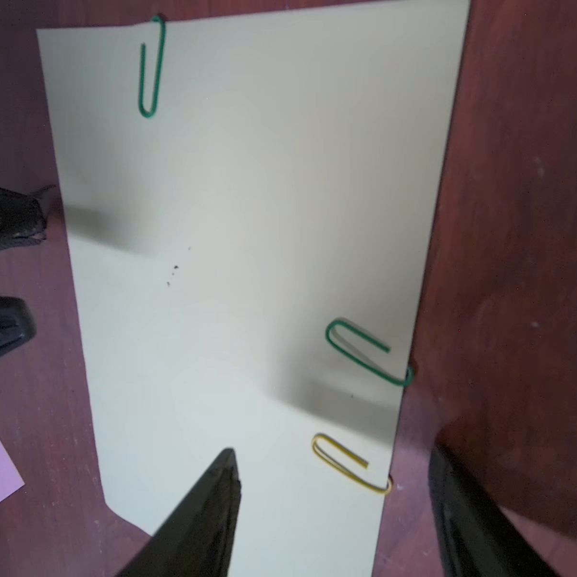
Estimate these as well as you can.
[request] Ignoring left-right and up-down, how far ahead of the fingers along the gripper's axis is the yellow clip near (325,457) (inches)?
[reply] 0.5in more.
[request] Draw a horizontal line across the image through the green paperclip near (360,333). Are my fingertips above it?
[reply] No.
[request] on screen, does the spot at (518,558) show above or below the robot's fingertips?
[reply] In the photo, the spot at (518,558) is below the robot's fingertips.
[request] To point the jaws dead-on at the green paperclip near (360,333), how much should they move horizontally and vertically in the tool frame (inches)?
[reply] You'd move 0.3in right and 1.3in up.
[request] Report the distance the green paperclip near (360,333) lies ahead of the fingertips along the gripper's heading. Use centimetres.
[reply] 1.8cm forward.
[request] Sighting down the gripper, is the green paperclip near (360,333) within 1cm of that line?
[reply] no
